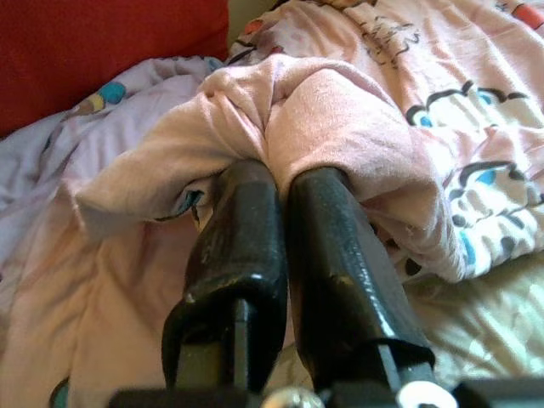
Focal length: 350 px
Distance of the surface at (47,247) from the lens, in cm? 28.9 centimeters
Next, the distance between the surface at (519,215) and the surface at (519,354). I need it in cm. 12.5 centimeters
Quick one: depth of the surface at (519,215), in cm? 31.9 centimeters
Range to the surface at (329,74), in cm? 11.3 centimeters
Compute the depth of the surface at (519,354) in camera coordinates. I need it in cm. 29.4 centimeters
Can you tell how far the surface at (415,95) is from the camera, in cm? 46.4 centimeters
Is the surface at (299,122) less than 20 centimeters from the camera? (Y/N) Y
